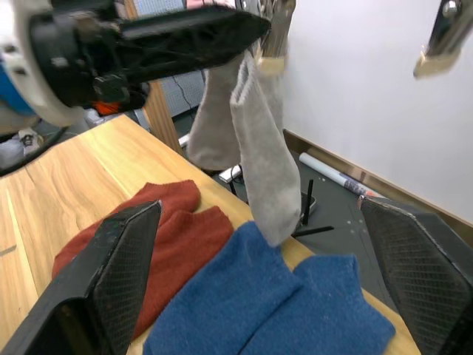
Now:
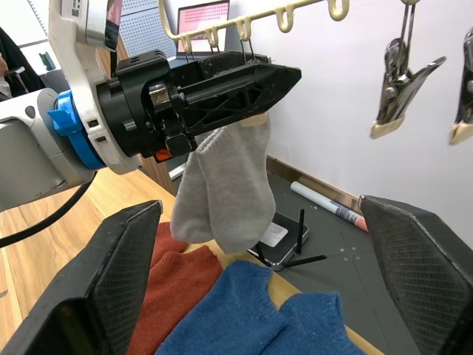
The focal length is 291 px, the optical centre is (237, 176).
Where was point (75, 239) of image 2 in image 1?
[82, 198]
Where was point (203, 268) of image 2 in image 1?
[214, 228]
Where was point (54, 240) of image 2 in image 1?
[61, 199]
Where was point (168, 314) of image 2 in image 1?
[177, 272]
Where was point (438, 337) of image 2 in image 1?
on the gripper
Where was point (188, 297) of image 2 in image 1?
[198, 256]
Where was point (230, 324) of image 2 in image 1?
[241, 283]
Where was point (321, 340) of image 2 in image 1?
[337, 302]
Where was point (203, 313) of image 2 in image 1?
[214, 272]
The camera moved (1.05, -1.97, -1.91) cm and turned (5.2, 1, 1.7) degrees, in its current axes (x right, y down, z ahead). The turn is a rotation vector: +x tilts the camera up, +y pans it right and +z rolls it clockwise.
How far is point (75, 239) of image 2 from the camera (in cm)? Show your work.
Match in image 1: (82, 198)
Lens distortion: small
Without the rotation = (82, 198) rotated by (-5.2, -1, -1.7) degrees = (75, 230)
Parallax in y = 230 − 239 = -9 px, too small to triangulate
Depth by eye ≈ 47.3 cm
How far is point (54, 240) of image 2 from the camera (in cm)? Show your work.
Match in image 1: (61, 199)
Lens distortion: small
Without the rotation = (61, 199) rotated by (-5.2, -1, -1.7) degrees = (53, 232)
Parallax in y = 232 − 240 = -8 px, too small to triangulate
Depth by eye ≈ 48.1 cm
